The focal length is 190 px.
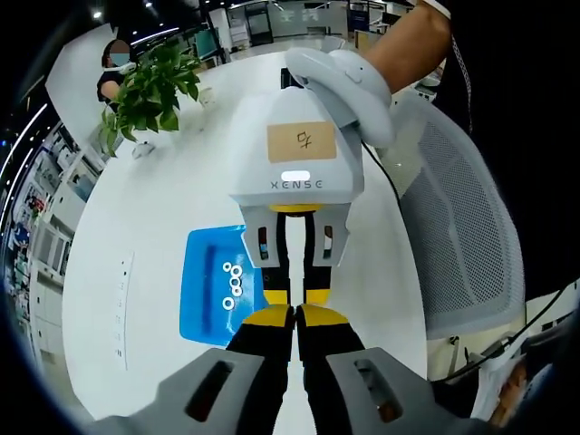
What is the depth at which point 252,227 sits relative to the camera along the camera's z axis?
0.476 feet

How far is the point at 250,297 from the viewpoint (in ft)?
0.866

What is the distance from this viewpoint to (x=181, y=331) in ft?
0.642

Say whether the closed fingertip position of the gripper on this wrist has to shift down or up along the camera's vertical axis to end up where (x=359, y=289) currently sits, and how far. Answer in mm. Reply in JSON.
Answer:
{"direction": "down", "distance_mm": 47}

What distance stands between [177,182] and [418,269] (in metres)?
0.574

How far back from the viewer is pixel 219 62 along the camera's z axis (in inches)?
49.47

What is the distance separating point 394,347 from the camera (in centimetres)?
20.2

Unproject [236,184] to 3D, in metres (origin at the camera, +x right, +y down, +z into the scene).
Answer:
(-0.022, -0.013, 0.070)

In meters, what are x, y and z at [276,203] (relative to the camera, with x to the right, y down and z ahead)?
(-0.007, -0.006, 0.075)

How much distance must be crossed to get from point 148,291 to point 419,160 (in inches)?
23.96

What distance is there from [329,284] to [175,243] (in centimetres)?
31.9

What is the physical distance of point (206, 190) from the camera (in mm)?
387

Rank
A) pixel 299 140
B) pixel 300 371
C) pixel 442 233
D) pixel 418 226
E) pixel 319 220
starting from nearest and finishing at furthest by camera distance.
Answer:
pixel 299 140
pixel 319 220
pixel 300 371
pixel 442 233
pixel 418 226

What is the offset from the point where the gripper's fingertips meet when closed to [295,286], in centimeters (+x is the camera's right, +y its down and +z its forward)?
(-0.2, 4.3, 15.4)

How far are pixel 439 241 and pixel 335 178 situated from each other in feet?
1.016

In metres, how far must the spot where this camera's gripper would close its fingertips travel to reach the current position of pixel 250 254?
0.060

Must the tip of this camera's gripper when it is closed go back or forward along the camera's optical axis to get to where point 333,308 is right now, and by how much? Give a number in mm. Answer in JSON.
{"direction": "forward", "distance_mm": 132}

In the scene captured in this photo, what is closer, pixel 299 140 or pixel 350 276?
pixel 299 140

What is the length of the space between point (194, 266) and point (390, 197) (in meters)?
0.362

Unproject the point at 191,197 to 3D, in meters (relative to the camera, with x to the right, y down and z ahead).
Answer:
(-0.231, -0.046, 0.384)

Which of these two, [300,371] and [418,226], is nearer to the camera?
[300,371]

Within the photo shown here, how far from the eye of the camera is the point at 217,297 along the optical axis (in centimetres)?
26.7

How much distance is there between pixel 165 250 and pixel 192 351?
0.205 metres

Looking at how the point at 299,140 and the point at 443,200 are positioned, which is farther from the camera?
the point at 443,200

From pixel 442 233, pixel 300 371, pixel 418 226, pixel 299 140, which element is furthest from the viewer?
pixel 418 226

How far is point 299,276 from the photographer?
0.277 meters

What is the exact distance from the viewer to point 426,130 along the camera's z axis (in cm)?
28.3
